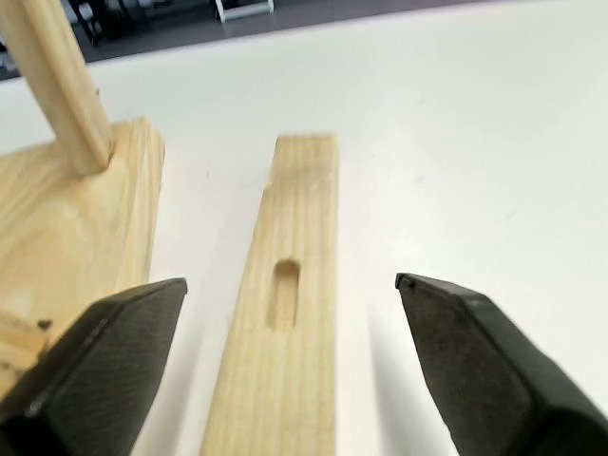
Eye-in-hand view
Prompt: Nearer to camera: the spot at x=62, y=211, or the loose leg @ x=276, y=400?
Response: loose leg @ x=276, y=400

Prompt: Give an estimate of the distance between the spot at x=62, y=211 and the loose leg @ x=276, y=400. Give it in mm. Digits only.
Response: 150

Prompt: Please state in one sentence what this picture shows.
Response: The picture shows pale wooden pieces on a white surface, viewed between two black gripper fingers.

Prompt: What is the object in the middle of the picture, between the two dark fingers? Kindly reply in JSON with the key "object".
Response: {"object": "a flat strip of pale wood with a slot cut into it"}

Prompt: Measure how far the spot at x=282, y=322 and the spot at x=409, y=204 are from each other. Give it in mm. Digits only.
Response: 96

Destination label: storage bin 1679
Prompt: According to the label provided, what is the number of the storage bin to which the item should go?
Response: The item should go to storage bin 1679.

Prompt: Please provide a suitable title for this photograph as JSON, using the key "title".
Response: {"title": "Wooden Parts Before a Robotic Gripper"}

Prompt: what is distance of the spot at x=221, y=227 to the camera
Give it in mm. Digits only.
Response: 161

